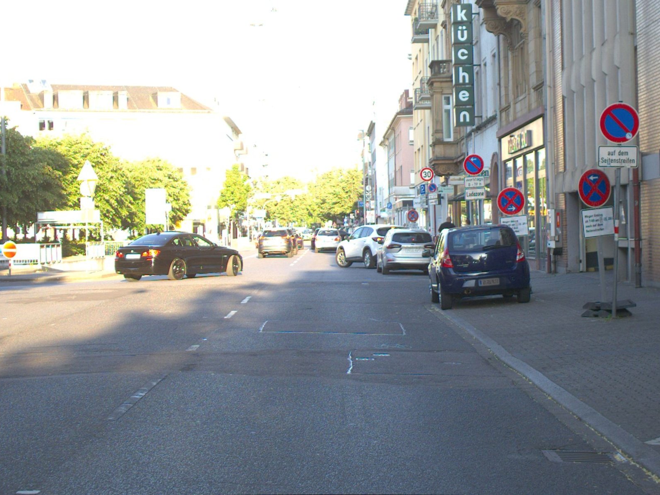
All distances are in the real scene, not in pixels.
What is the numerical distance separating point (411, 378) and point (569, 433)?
3.87 meters

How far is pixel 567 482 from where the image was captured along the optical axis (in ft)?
29.0

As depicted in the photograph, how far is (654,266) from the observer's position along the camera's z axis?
2778 cm

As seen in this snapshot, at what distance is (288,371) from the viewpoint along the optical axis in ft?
50.5

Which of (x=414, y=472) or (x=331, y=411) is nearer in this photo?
(x=414, y=472)

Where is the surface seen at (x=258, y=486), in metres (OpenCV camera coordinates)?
(-0.42, 1.41, 8.40)

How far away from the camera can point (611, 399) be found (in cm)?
1257

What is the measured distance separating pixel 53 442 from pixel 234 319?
13.1m

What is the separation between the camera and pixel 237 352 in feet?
56.8

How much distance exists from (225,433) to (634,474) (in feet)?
10.1

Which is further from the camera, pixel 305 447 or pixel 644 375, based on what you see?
pixel 644 375

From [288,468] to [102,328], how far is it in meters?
13.3

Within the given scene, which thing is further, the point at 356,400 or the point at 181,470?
the point at 356,400

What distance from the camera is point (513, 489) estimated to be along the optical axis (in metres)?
8.55

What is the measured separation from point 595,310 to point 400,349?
5.95m

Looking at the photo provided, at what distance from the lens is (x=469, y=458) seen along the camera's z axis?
31.8 ft

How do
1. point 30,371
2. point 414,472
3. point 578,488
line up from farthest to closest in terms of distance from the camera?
point 30,371
point 414,472
point 578,488

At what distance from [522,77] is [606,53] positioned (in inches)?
598

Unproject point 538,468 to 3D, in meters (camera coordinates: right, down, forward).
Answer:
(1.37, 1.44, 9.26)

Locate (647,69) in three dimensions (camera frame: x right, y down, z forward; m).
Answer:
(6.19, -3.45, 27.54)

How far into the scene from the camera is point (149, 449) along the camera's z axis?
988 cm

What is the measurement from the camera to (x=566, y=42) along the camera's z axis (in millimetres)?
38217

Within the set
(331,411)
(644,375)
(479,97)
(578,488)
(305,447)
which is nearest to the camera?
(578,488)
